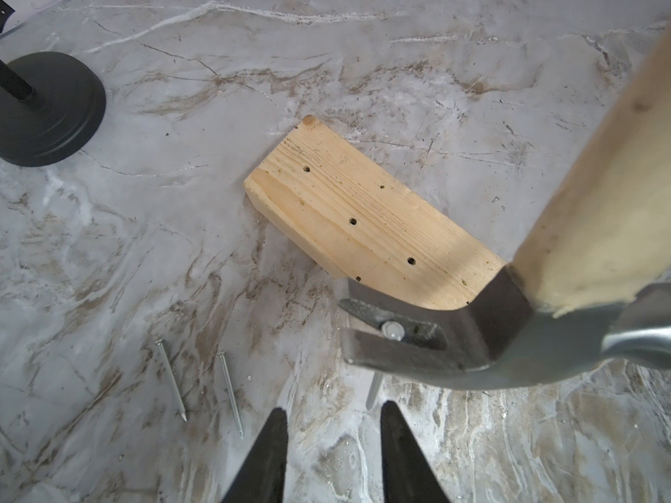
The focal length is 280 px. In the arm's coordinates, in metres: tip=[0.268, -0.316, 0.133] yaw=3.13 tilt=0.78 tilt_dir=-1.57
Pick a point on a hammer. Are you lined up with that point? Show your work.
Hammer: pixel (570, 308)
Where the gripper would land if lowered straight down: (325, 387)
Offset right in the image ≈ 0.067 m
Offset up in the image ≈ 0.031 m
Image right, in the arm's axes = (cos(yaw), sin(yaw)) = (cos(3.13), sin(3.13)) = (-1.000, 0.012)
Image up, in the arm's axes = (-sin(yaw), cos(yaw)) = (-0.012, -1.000)
Move = offset right × image right + offset up × image up = 0.067 × (-1.000, 0.012) + 0.031 × (-0.012, -1.000) = (-0.067, -0.030) m
Target = tip + move = (0.268, -0.316) + (-0.067, -0.030) = (0.201, -0.346) m
Distance to move = √((-0.067)² + (-0.030)²) = 0.073 m
Lined up (within 0.02 m)? 0.073 ≥ 0.02, so no
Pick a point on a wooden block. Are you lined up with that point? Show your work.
Wooden block: pixel (375, 234)
Where the gripper would land if lowered straight down: (325, 387)
Offset right in the image ≈ 0.035 m
Offset up in the image ≈ 0.095 m
Image right, in the arm's axes = (cos(yaw), sin(yaw)) = (cos(3.13), sin(3.13)) = (-1.000, 0.012)
Image up, in the arm's axes = (-sin(yaw), cos(yaw)) = (-0.012, -1.000)
Move = offset right × image right + offset up × image up = 0.035 × (-1.000, 0.012) + 0.095 × (-0.012, -1.000) = (-0.036, -0.095) m
Target = tip + move = (0.268, -0.316) + (-0.036, -0.095) = (0.232, -0.411) m
Distance to move = √((-0.036)² + (-0.095)²) = 0.102 m
Lined up (within 0.02 m)? 0.102 ≥ 0.02, so no
